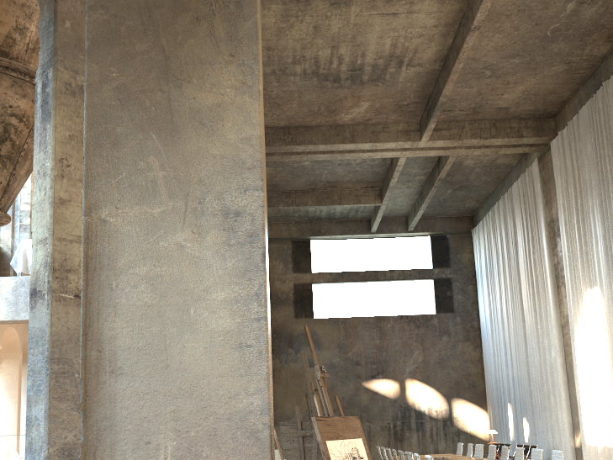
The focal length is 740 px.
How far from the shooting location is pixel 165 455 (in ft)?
13.4

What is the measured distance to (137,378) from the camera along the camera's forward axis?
419cm

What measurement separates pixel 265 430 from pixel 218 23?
8.35ft

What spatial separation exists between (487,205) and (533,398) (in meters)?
7.90

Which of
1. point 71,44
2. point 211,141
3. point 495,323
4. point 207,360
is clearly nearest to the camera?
point 207,360

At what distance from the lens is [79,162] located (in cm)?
585

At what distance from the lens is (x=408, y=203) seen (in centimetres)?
2692

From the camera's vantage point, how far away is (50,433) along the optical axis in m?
5.16

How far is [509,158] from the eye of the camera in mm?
22921

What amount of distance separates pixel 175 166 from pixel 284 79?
43.0ft

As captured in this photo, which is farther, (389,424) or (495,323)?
(389,424)

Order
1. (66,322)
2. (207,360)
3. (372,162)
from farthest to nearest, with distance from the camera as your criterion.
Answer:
1. (372,162)
2. (66,322)
3. (207,360)

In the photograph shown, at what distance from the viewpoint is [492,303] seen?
84.1 feet

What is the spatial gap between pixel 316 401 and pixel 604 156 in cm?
1418

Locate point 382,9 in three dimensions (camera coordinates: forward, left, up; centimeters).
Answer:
(1468, -145, 422)

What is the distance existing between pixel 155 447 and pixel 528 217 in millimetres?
19146

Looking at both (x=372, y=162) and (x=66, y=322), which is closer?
(x=66, y=322)

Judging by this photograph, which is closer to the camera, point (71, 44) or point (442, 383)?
point (71, 44)

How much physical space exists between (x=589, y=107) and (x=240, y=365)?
50.3ft

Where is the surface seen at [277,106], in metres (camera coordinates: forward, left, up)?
(18.63, 0.73, 3.04)

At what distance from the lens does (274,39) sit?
15.6m

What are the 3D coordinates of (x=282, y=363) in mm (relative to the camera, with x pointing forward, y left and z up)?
(27558, 921, -5044)

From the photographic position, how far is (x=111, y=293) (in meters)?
4.32
